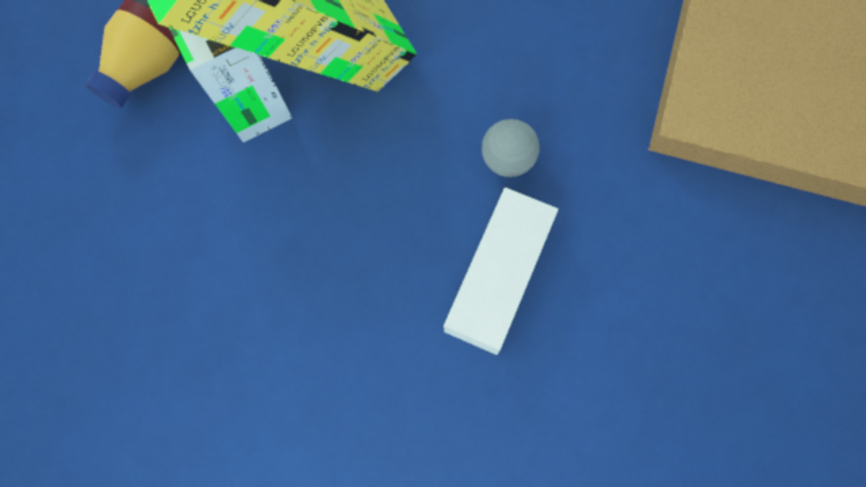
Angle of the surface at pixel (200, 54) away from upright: 89 degrees
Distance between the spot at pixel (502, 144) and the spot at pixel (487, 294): 4 inches
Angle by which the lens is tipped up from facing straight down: 16 degrees
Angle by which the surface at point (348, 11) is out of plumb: 33 degrees
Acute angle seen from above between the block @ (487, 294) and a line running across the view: 66 degrees
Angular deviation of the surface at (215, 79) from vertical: 0 degrees
